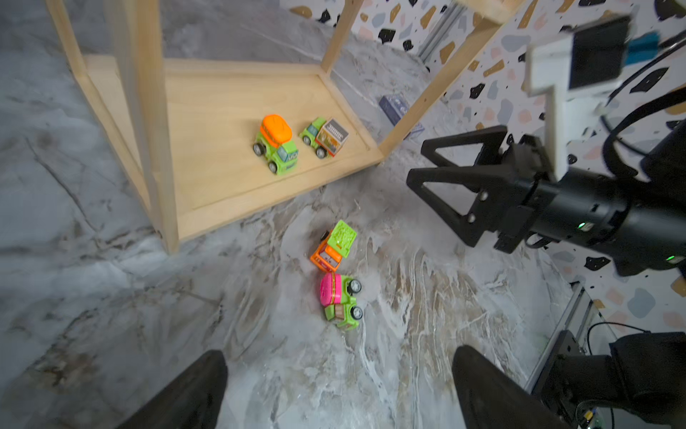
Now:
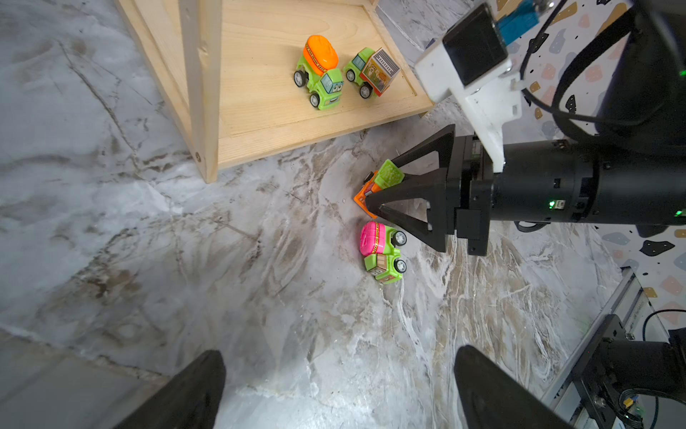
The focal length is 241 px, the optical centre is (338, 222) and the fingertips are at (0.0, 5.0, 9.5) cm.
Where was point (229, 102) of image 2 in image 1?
[191, 178]
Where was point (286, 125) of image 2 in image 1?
[247, 192]
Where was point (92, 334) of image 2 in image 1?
[46, 426]
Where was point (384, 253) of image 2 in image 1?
[341, 302]
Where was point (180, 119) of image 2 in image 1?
[142, 198]
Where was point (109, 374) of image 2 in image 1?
out of view
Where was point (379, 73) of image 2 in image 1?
[330, 139]
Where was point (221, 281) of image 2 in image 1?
[183, 351]
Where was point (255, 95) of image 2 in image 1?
[216, 169]
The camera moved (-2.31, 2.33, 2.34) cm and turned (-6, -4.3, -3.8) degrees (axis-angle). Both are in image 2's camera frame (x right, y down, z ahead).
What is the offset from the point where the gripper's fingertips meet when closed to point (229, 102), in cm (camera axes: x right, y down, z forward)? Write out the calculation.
Match in image 1: (191, 178)
Lens distortion: small, but non-square pixels can throw off triangulation
Depth by eye ≈ 19.4 cm
Right of the camera ≈ -8.8 cm
Down from the camera ≈ -9.1 cm
From the fingertips = (right, down, depth) - fingertips = (-8.8, -9.1, 19.4) - (0.0, 5.0, 9.5) = (-8.8, -14.1, 9.9) cm
If I closed now, would that point be between the fingertips? no
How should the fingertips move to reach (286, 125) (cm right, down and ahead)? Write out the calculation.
Match in image 1: (247, 192)
Lens distortion: small, but non-square pixels can throw off triangulation
Depth by eye ≈ 21.0 cm
Right of the camera ≈ -4.6 cm
Down from the camera ≈ -7.9 cm
From the fingertips = (right, down, depth) - fingertips = (-4.6, -7.9, 21.0) - (0.0, 5.0, 9.5) = (-4.6, -12.9, 11.5) cm
If I closed now, would that point be between the fingertips? no
